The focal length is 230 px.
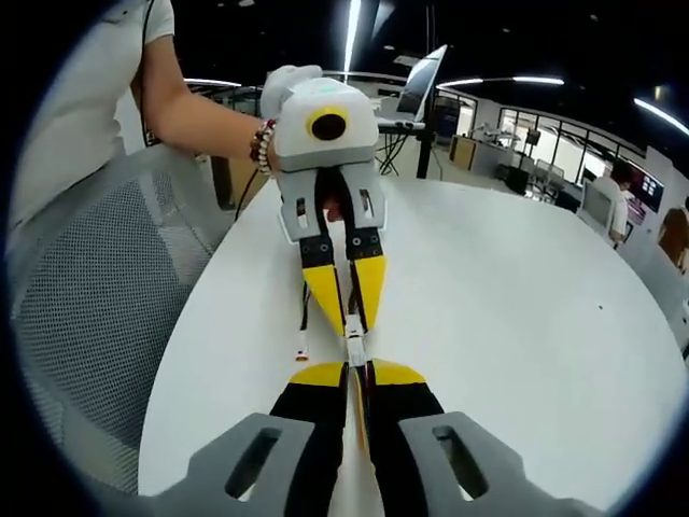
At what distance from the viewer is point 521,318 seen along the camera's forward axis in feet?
0.658

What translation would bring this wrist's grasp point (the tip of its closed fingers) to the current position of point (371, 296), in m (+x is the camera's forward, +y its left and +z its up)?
(0.021, -0.001, 0.033)

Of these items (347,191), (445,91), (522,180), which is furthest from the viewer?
(445,91)

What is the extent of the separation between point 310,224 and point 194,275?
0.685 feet

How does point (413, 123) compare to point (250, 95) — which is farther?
point (250, 95)

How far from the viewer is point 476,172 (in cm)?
394.4

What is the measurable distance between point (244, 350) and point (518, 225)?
53.7cm

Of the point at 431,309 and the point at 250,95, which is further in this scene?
the point at 250,95

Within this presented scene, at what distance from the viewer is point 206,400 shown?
122mm

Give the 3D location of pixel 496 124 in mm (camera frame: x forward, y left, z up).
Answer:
(4309, -3783, 3650)

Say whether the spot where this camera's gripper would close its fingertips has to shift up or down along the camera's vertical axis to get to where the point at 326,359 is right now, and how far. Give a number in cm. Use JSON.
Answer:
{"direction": "down", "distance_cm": 2.0}

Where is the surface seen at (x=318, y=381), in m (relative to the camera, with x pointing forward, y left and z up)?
(0.087, 0.015, -0.051)

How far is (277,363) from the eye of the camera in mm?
159

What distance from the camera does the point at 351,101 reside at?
4.85 inches

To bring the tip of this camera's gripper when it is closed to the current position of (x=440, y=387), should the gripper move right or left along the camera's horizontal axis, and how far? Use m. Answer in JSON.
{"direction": "right", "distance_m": 0.056}

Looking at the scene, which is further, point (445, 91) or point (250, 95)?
point (445, 91)

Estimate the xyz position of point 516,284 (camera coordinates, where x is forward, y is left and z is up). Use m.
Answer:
(0.246, -0.215, -0.030)

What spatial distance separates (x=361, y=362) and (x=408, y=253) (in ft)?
0.614

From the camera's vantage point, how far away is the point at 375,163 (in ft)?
0.593

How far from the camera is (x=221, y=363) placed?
0.150 meters

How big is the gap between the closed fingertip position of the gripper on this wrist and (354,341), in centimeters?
1.6

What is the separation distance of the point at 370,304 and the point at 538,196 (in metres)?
5.144

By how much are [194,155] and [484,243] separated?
1.591ft

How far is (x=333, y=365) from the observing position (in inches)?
4.15

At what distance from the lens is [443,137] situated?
15.660ft

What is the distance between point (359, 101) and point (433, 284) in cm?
19.5

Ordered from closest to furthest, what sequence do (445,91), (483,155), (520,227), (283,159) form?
(283,159) → (520,227) → (483,155) → (445,91)
